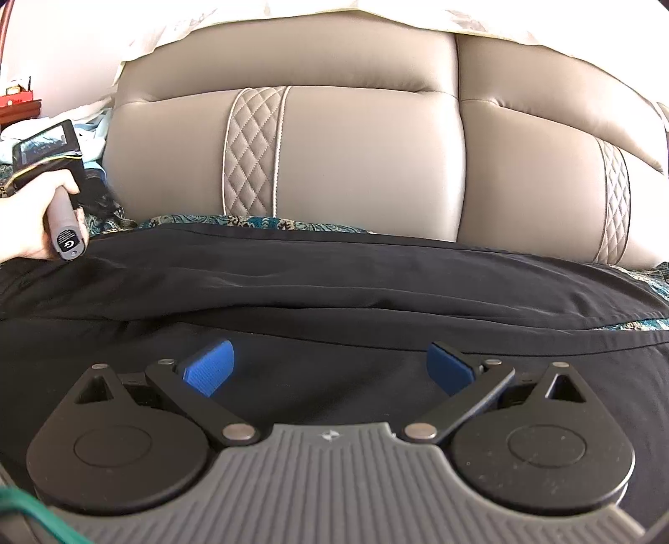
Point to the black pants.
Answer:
(334, 285)

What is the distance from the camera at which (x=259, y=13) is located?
1.341 ft

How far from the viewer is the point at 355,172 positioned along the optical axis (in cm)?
43.5

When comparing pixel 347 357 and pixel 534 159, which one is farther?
pixel 534 159

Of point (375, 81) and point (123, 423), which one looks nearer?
point (123, 423)

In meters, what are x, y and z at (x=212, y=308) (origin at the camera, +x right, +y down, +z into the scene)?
(-0.083, 0.029, 0.209)

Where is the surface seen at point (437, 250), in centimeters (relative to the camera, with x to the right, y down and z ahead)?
(13.6, -2.1, 38.3)

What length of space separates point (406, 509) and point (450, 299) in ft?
0.657

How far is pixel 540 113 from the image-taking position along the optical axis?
42.1 centimetres

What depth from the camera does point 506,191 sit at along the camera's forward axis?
431mm

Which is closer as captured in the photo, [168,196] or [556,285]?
[556,285]

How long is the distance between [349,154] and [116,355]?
383mm

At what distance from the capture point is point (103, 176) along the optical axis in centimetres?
46.4

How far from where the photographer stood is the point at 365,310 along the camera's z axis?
8.07 inches

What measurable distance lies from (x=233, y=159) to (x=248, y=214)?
8.7cm

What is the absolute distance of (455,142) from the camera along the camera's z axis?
0.436m

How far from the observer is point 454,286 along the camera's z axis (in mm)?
283

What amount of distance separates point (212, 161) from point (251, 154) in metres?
0.067
